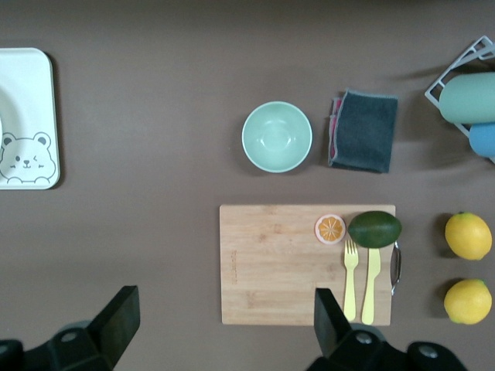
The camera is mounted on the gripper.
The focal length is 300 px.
[request] Looking at the picture, is the grey cloth @ (x=361, y=135) down or up from the cutting board @ (x=275, y=262)? Just say which. Answer in JSON.
[reply] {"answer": "up"}
[request] Does the orange slice have to move left or right to be centred horizontally in the picture? Answer in JSON.
[reply] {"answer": "left"}
[request] Is the grey cloth @ (x=361, y=135) wider than 0.2 m in width? Answer in JSON.
[reply] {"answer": false}
[request] Does the mint bowl @ (x=277, y=134) exceed the width that fits between gripper fingers opened to 0.3 m? Answer in JSON.
[reply] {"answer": false}
[request] In the frame, is the grey cloth @ (x=361, y=135) to the right or to the left of the cutting board @ (x=275, y=262)? Answer in JSON.
[reply] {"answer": "right"}
[request] Relative to the grey cloth @ (x=361, y=135), which way is the mint bowl @ (x=277, y=134) in the photo: right or left? Answer in JSON.
[reply] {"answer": "left"}
